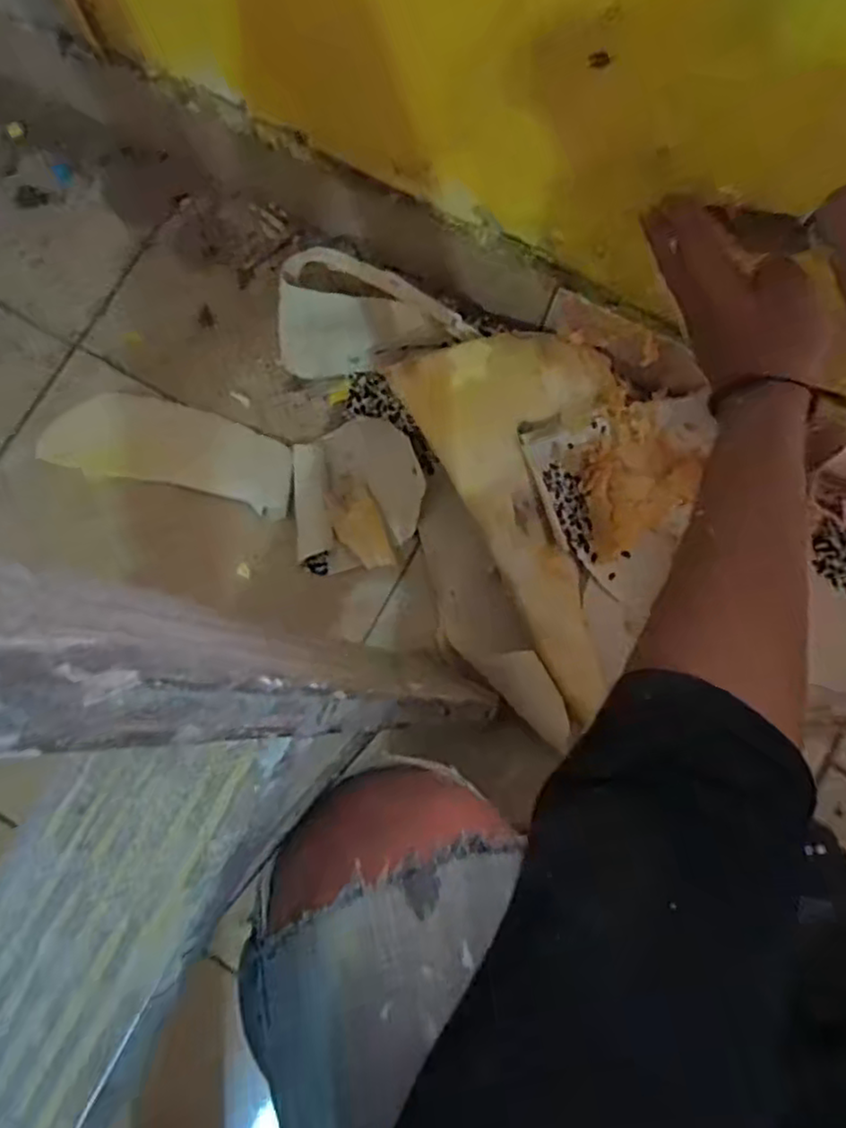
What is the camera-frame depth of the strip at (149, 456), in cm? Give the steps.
Opposite edges: (50, 424), (293, 475)
True span across the line of sight ≈ 23.9 cm
Apparent span = √((293 - 50)² + (475 - 424)²) = 248 px
Focal length ≈ 700 px
Distance = focal length · true span / apparent span = 700 · 23.9 / 248 = 67.5 cm
